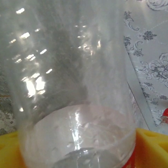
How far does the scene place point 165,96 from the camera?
21.2 cm

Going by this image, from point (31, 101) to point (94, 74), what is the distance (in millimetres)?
59

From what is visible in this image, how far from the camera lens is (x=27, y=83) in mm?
84

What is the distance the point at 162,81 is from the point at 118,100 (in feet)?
0.248

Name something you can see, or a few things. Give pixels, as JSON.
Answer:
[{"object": "clear plastic bottle", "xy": [70, 87]}]

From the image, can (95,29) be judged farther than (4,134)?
Yes

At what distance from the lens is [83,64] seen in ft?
0.362

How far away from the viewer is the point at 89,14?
0.358 feet

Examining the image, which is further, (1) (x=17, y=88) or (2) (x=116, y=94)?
(2) (x=116, y=94)

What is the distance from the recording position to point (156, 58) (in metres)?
0.165

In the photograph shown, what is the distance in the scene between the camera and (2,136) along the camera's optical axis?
2.96 inches

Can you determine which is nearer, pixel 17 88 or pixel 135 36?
pixel 17 88

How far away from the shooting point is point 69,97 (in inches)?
4.09

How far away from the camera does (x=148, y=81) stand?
0.205 m

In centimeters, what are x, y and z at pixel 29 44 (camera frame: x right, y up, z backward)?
(-3.2, 2.4, -8.0)

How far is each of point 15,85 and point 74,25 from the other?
0.059 metres

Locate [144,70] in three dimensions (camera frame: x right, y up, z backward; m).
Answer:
(0.083, 0.018, -0.193)

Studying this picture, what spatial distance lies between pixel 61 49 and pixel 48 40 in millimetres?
11
